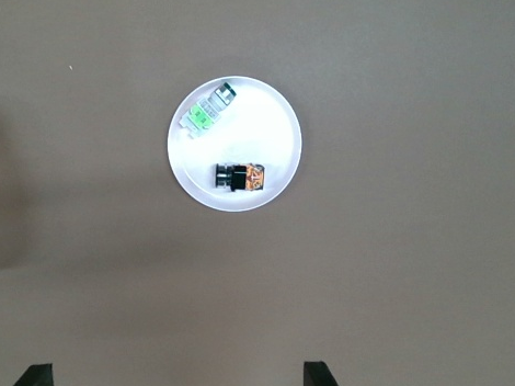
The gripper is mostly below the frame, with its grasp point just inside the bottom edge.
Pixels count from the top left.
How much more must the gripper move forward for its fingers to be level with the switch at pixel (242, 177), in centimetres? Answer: 43.6 centimetres
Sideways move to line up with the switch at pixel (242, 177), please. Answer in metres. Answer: Right: 0.065 metres
